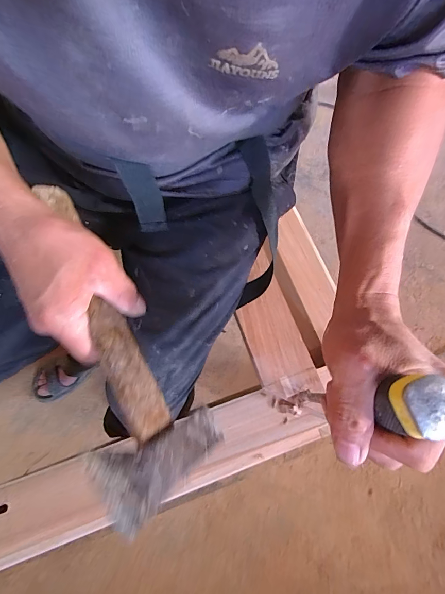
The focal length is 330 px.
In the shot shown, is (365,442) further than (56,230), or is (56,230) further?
(56,230)

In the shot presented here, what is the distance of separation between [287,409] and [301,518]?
1.692ft

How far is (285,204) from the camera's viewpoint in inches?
16.10

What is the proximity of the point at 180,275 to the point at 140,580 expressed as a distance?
0.745 meters

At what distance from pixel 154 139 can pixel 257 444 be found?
0.358 metres

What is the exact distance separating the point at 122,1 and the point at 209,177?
17.7cm

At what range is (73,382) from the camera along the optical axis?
34.05 inches

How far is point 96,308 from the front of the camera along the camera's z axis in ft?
0.897

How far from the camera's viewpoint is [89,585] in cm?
71.5

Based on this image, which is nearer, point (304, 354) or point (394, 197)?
point (394, 197)

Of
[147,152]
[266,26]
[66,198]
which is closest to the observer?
[266,26]

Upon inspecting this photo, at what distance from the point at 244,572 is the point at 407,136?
2.903 ft

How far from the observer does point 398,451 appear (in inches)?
7.40

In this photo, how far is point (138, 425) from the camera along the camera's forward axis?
0.750ft

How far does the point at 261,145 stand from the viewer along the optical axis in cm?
35.2

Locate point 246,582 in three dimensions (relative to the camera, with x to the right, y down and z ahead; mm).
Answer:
(53, 634, 723)

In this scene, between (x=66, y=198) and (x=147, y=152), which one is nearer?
(x=147, y=152)

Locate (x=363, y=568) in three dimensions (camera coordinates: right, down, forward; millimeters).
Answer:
(319, 612, 730)

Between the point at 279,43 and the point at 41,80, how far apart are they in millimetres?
162

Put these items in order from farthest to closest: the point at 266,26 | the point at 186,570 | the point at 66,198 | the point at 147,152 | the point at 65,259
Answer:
the point at 186,570
the point at 66,198
the point at 147,152
the point at 65,259
the point at 266,26

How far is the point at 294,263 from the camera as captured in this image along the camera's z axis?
54.1 centimetres

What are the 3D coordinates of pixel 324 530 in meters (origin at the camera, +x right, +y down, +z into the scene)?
(0.238, 0.542, 0.756)

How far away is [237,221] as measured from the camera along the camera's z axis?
0.380m
